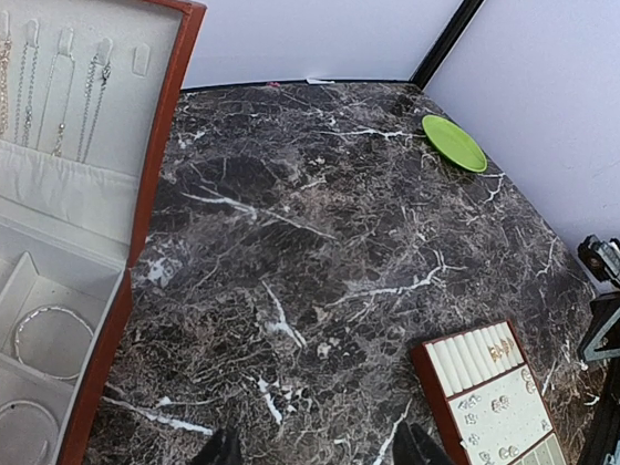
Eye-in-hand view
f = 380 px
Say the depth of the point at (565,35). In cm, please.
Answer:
59.6
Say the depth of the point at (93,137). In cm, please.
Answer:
20.1
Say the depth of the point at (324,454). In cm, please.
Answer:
26.6
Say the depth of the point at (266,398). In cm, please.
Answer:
27.9
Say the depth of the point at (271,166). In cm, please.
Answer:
44.6
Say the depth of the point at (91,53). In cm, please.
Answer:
17.3
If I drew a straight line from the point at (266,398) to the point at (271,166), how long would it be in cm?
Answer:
26.7
